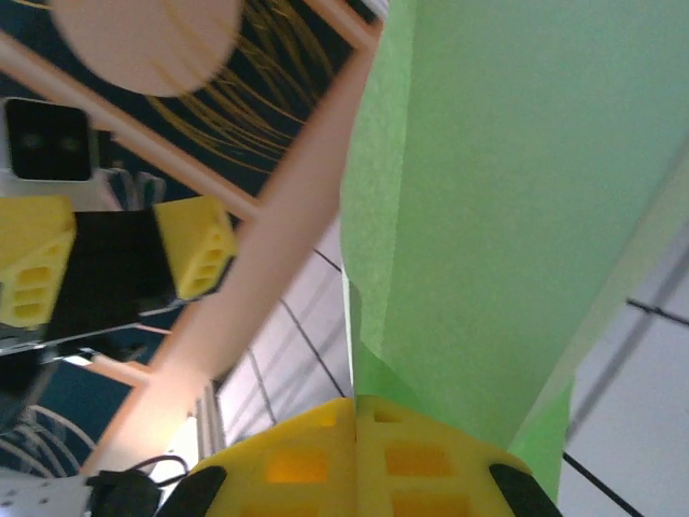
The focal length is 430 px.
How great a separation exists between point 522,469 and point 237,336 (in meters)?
0.755

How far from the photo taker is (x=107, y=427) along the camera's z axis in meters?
0.743

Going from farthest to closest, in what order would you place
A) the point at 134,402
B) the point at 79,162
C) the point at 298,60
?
the point at 134,402, the point at 298,60, the point at 79,162

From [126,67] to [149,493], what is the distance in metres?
0.573

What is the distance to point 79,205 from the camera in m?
0.238

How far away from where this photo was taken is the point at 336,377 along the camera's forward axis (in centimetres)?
47.5

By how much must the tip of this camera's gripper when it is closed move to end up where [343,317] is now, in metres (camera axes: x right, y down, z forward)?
(-0.002, 0.032, 0.434)

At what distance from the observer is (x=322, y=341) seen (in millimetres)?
537

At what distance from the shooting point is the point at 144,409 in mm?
759

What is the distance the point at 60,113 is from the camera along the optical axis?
0.762ft

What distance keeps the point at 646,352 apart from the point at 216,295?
638mm

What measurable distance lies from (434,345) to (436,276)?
0.74 inches

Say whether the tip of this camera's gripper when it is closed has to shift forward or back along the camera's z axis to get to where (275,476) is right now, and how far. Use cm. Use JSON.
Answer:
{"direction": "back", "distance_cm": 2.4}

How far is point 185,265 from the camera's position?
0.222m

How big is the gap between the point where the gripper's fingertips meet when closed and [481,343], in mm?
44

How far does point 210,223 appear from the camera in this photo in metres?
0.205

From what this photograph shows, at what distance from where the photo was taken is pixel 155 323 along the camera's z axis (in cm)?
72.2

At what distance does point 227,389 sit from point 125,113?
459 mm

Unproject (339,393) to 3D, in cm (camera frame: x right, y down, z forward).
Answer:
(-0.5, 13.9, 45.3)

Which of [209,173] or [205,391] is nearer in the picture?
[209,173]

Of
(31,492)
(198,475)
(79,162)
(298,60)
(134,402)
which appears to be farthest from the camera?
(134,402)

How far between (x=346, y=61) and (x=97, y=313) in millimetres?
636

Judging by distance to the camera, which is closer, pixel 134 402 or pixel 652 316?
pixel 652 316

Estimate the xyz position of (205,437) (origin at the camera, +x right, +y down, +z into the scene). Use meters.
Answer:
(-0.221, 0.278, 0.673)

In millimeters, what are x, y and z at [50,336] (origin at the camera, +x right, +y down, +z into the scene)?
(-138, 35, 198)

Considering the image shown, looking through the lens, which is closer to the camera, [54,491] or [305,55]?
[54,491]

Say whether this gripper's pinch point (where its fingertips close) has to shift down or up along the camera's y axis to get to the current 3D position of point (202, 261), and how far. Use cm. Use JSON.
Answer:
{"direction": "up", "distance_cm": 3.5}
